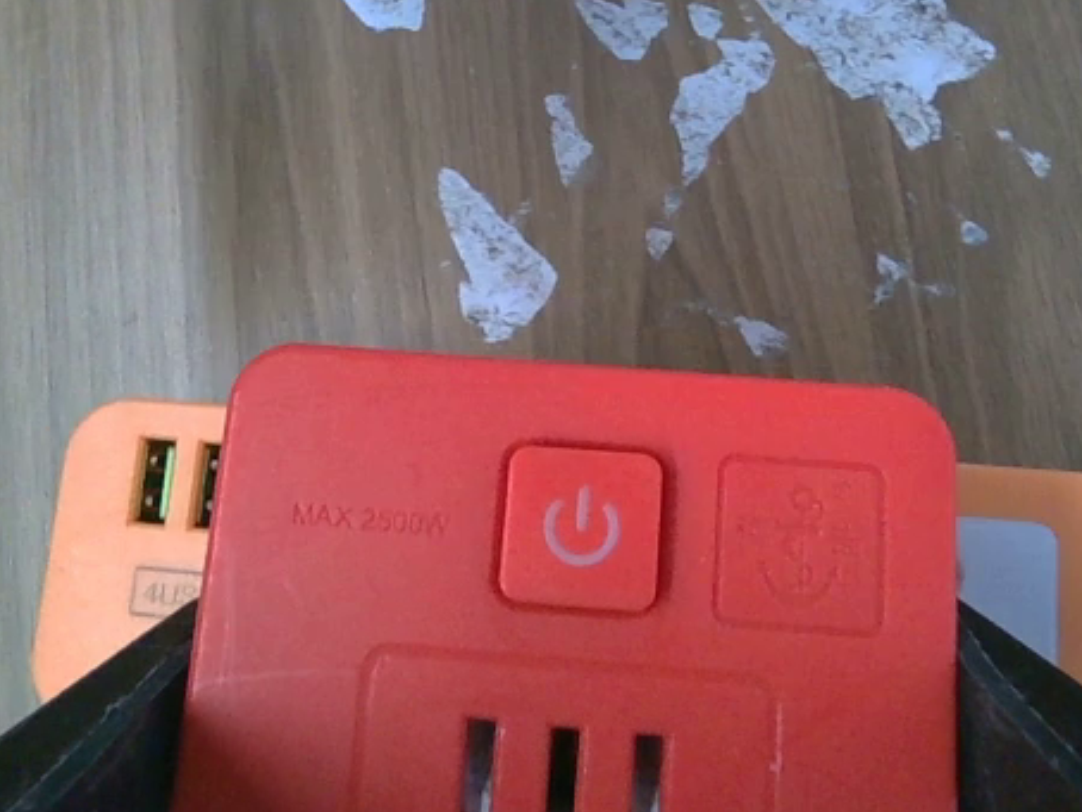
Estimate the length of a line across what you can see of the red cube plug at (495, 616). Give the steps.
Physical size ≈ 5.8 cm
Endpoints: (201, 616), (956, 616)
Size in the image = 956 - 201 = 755 px
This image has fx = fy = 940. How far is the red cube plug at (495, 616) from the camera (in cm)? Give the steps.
Distance = focal length × physical size / size in the image = 940 × 5.8 / 755 = 7.2 cm
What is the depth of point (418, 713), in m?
0.07
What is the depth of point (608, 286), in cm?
17.0
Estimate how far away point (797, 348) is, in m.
0.16
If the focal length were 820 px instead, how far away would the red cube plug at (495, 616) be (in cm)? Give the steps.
Distance = focal length × physical size / size in the image = 820 × 5.8 / 755 = 6.3 cm
